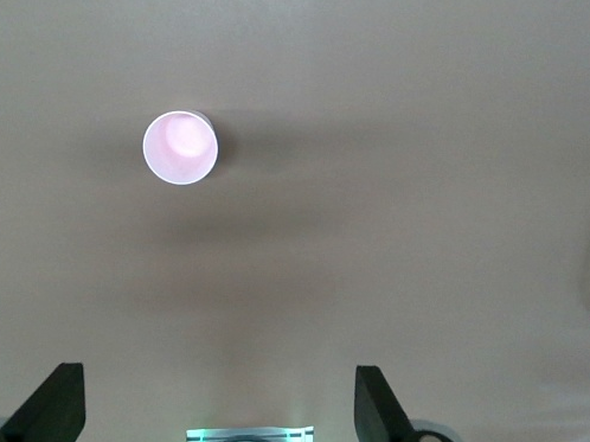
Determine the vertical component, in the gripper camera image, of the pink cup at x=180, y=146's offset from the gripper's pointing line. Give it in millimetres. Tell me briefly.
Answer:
Approximately 94 millimetres up.
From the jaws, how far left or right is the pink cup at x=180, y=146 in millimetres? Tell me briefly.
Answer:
Close to 73 millimetres to the left.
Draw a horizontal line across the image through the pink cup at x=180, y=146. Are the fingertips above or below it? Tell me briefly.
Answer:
The fingertips appear below the pink cup at x=180, y=146 in the image.
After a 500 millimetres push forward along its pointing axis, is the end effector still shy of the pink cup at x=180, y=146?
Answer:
No
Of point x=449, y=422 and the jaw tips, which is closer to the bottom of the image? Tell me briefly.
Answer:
Point x=449, y=422 is nearer the bottom of the image than the jaw tips.
